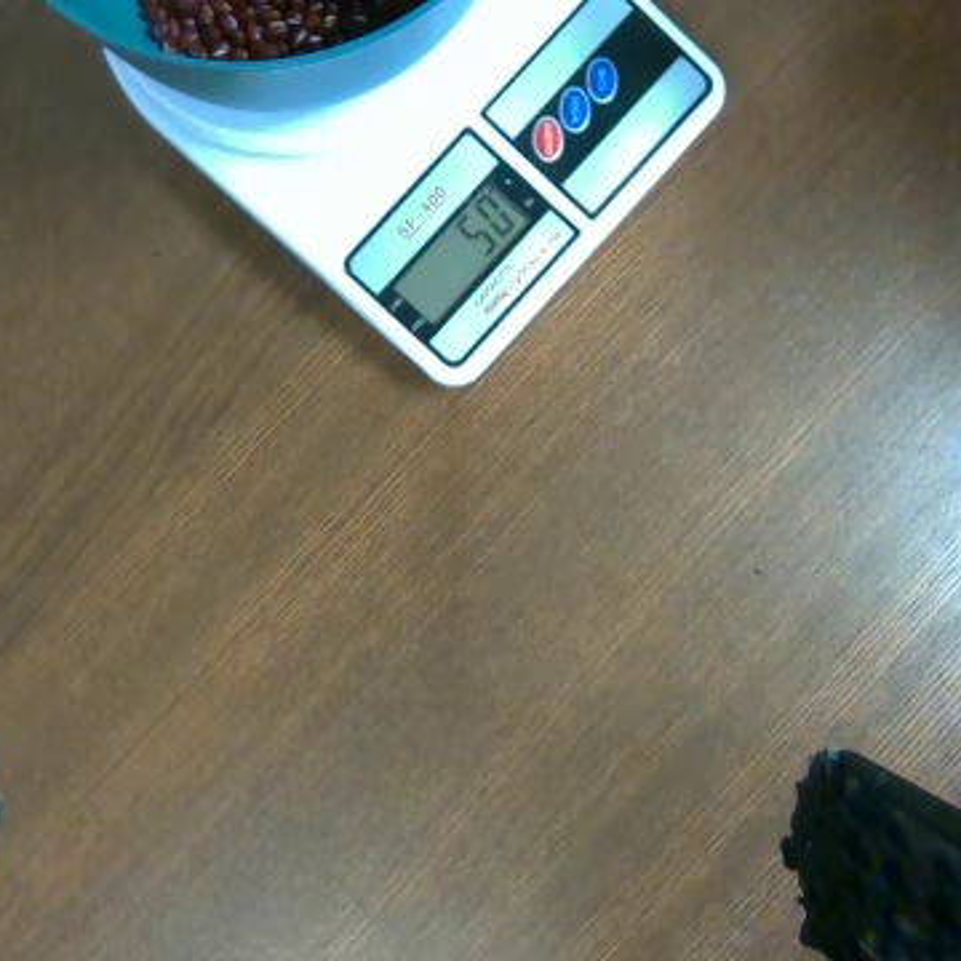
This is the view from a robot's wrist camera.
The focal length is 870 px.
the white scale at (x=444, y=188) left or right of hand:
Right.
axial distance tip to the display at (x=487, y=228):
24.7 centimeters.
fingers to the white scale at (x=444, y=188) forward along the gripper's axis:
25.2 centimeters.
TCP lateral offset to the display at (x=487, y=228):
2.8 centimeters to the right.
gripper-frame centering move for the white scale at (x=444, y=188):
1.3 centimeters to the right and 3.1 centimeters up.
